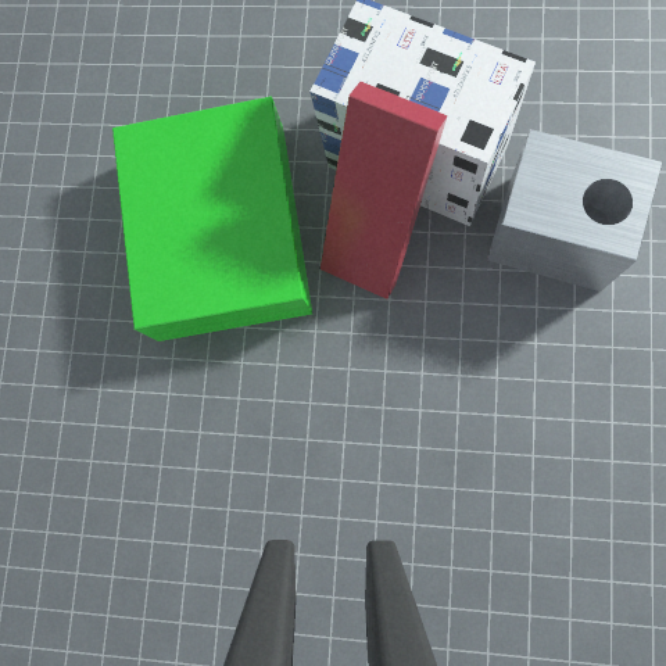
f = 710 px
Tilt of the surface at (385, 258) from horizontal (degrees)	61
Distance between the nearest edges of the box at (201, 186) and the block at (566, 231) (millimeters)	117
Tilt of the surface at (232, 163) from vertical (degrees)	90
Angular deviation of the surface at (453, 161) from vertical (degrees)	0
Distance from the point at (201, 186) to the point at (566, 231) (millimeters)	217
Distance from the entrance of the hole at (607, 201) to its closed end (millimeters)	43
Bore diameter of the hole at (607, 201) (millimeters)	27
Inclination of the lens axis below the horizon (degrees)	78
